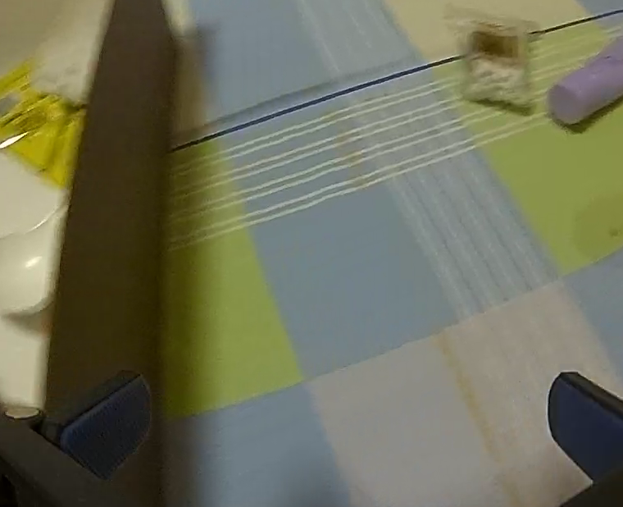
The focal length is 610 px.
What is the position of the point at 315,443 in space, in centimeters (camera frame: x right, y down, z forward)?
(0.1, 9.1, 28.3)

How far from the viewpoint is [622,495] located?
0.069 m

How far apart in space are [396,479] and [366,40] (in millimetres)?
297

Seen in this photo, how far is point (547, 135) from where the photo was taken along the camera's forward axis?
360 millimetres

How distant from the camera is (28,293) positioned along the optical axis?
12.80 inches

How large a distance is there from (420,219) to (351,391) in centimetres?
10.7

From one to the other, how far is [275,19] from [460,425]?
32.0cm

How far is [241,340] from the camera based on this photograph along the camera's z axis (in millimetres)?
314

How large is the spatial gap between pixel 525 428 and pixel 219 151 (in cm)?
24.3

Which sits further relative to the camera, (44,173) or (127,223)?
(44,173)

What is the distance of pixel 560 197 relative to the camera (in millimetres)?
337

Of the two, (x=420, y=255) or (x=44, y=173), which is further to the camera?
(x=44, y=173)

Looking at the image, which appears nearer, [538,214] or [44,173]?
[538,214]

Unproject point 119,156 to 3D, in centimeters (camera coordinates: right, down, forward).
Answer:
(-9.3, -4.6, 28.2)

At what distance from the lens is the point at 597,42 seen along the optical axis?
399 millimetres

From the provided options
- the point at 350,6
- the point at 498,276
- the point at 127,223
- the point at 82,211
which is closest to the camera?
the point at 82,211

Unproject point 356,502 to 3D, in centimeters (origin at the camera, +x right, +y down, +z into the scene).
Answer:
(1.9, 11.5, 26.6)

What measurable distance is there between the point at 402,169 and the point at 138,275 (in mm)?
165

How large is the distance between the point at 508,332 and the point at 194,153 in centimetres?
22.0

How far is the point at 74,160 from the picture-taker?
22.8 centimetres

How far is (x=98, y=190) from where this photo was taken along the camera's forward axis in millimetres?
252

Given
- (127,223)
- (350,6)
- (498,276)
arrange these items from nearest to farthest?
(127,223) < (498,276) < (350,6)

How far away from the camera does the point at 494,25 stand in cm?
38.3
